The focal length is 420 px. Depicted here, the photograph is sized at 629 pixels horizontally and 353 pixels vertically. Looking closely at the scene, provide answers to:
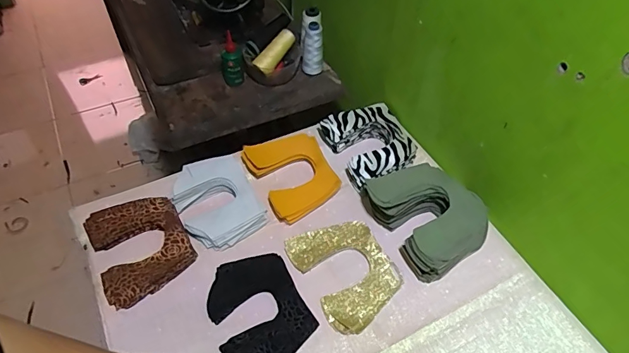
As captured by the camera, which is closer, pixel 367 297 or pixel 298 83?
pixel 367 297

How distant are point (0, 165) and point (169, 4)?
48.00 inches

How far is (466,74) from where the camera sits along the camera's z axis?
66.0cm

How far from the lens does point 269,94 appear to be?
91.8 centimetres

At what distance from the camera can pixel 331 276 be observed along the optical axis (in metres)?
0.64

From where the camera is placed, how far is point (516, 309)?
0.61 metres

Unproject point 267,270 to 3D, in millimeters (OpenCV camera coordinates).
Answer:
(-71, 140, 624)

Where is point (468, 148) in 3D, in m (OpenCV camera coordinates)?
(0.258, -0.047, 0.707)

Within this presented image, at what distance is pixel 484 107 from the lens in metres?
0.65

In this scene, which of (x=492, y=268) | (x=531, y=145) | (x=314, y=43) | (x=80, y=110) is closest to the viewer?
(x=531, y=145)

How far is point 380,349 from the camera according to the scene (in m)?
0.57

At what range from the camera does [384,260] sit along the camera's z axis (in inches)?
25.30

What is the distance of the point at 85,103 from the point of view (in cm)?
197.6

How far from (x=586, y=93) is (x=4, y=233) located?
6.006ft

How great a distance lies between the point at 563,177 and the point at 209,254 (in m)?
0.52

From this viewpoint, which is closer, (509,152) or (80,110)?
(509,152)

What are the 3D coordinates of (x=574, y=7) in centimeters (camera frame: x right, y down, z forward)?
(29.4, -19.1, 48.0)

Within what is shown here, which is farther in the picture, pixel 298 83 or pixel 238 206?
pixel 298 83

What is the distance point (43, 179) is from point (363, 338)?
1.65 m

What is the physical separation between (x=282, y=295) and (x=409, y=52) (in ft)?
1.62

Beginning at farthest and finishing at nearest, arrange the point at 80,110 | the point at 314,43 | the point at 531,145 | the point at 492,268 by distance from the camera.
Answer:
the point at 80,110, the point at 314,43, the point at 492,268, the point at 531,145

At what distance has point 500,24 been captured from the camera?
22.36 inches

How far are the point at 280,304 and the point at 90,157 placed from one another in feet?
5.04
